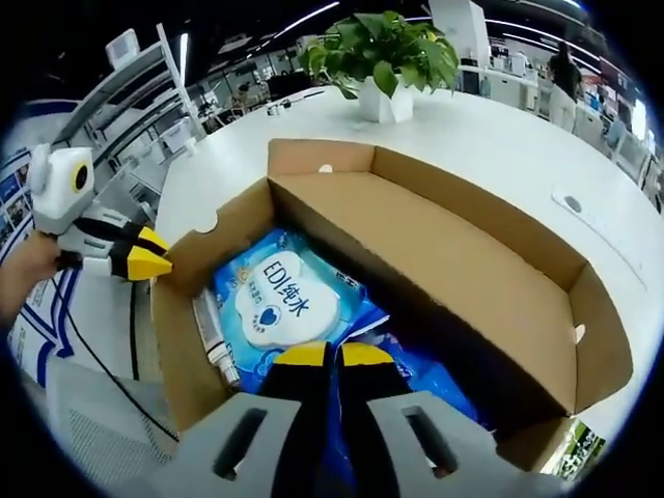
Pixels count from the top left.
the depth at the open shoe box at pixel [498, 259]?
Approximately 138 mm.
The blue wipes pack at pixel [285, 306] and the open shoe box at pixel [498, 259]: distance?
That's roughly 169 mm.
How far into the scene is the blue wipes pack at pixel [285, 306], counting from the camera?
150 mm or so.
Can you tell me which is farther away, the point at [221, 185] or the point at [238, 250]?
The point at [221, 185], I'd say.
